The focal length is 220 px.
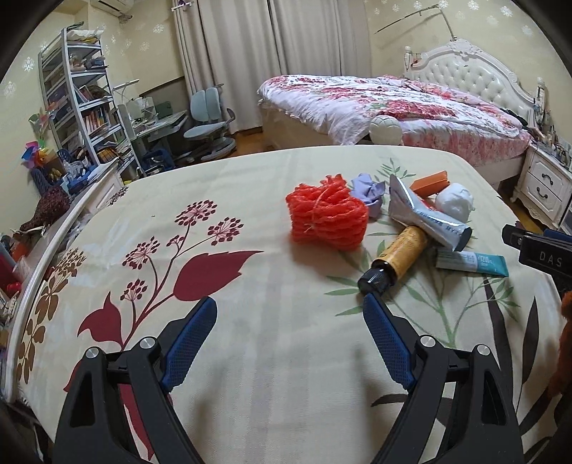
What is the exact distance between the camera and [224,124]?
6.455 feet

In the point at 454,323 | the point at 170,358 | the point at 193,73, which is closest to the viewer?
the point at 170,358

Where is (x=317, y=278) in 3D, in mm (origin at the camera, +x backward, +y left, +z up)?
(-164, -23, -29)

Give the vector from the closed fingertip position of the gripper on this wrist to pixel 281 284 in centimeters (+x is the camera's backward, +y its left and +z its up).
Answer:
(-3.4, 0.4, 0.1)

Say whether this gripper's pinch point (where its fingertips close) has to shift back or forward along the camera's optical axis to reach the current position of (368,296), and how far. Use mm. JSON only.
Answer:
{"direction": "back", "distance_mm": 22}

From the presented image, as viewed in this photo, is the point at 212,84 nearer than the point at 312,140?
No

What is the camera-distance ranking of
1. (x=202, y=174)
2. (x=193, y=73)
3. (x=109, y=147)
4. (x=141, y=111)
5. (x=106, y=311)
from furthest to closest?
(x=193, y=73) > (x=141, y=111) > (x=109, y=147) > (x=202, y=174) > (x=106, y=311)

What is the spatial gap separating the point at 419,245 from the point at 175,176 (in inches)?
15.94

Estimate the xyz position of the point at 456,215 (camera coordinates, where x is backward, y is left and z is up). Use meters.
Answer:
(-0.150, -0.148, 0.021)

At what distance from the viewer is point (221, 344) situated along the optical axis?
134mm

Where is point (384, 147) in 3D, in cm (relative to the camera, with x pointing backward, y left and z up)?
(-33.4, -16.9, 16.3)

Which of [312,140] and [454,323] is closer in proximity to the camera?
[454,323]

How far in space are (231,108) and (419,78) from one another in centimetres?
237.6

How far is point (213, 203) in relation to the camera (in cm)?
26.7

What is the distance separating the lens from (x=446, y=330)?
113mm

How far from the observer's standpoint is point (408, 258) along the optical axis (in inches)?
5.55

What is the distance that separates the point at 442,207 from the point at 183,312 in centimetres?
23.6

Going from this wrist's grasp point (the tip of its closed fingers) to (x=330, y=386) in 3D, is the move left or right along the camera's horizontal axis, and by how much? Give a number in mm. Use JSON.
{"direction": "right", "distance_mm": 25}

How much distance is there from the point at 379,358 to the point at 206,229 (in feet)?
0.675

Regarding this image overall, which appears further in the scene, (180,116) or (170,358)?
(180,116)

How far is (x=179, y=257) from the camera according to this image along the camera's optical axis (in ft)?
0.662

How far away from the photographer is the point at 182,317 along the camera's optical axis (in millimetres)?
152

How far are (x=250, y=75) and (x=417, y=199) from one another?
108.59 inches

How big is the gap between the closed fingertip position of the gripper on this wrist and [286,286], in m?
0.032

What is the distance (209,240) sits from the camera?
0.703 ft

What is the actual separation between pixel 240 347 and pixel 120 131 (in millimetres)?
2006

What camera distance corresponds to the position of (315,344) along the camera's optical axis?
127mm
